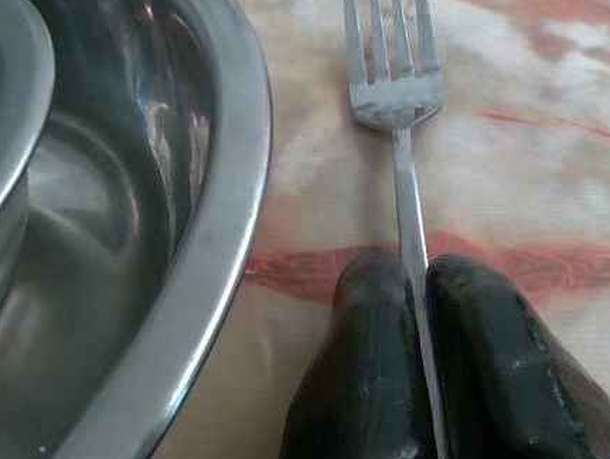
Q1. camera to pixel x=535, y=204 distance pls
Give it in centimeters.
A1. 12.2

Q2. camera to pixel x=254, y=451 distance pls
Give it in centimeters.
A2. 9.5

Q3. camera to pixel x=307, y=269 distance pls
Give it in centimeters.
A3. 11.8

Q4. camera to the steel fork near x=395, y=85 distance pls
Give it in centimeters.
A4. 14.7

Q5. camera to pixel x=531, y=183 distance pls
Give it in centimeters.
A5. 12.6

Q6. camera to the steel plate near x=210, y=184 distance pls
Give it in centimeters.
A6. 7.8

